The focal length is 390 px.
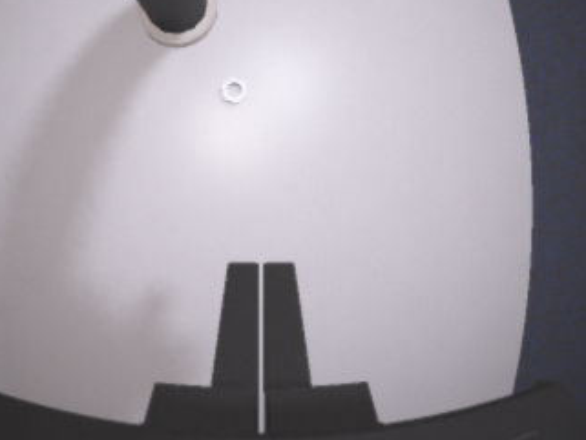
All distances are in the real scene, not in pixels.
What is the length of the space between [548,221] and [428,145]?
122.5cm

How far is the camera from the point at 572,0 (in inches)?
47.88

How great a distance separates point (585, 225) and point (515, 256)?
128.7 centimetres

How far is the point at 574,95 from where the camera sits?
1.276 metres

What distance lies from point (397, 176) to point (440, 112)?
0.329 ft

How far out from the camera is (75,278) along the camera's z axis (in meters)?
0.411

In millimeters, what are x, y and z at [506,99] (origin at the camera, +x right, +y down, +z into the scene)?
(301, -150, 470)

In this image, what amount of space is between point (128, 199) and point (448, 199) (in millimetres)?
386

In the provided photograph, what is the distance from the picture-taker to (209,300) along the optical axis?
442mm

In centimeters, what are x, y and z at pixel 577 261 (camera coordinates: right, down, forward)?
(124.3, 25.4, 141.0)

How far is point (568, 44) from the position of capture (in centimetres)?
123.8

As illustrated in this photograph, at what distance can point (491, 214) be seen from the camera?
1.614ft

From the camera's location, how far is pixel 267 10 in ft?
1.297

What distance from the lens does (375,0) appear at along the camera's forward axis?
16.33 inches

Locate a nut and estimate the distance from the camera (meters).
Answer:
(238, 83), 0.392 meters
